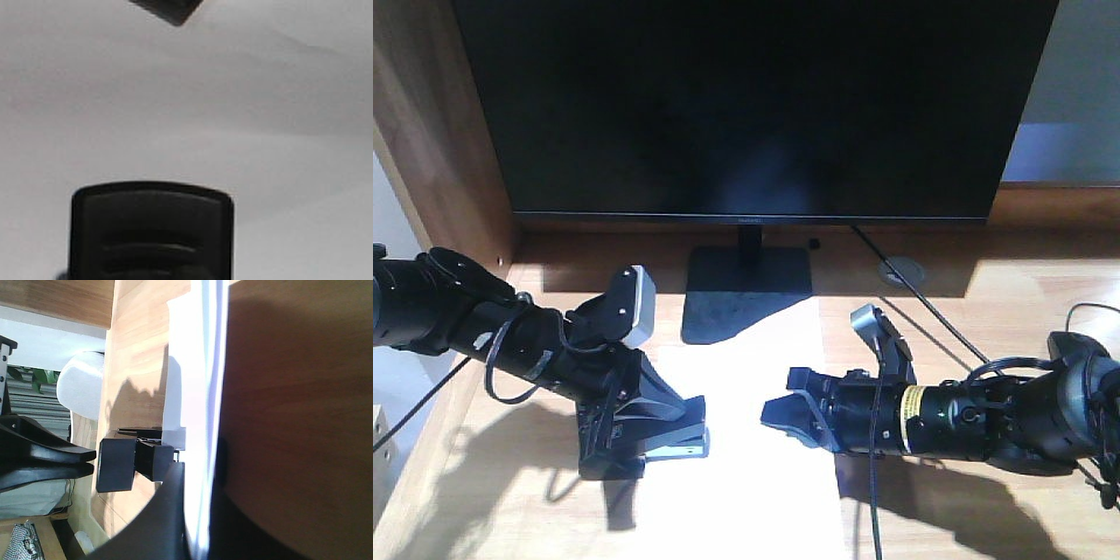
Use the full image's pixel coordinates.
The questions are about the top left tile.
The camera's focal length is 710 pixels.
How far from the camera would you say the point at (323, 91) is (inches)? 9.6 inches
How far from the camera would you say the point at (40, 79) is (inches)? 9.4 inches
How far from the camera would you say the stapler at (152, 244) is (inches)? 5.1 inches
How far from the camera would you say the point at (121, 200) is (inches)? 5.2 inches
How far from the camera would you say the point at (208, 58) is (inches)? 9.6 inches
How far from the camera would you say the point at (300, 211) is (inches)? 8.8 inches
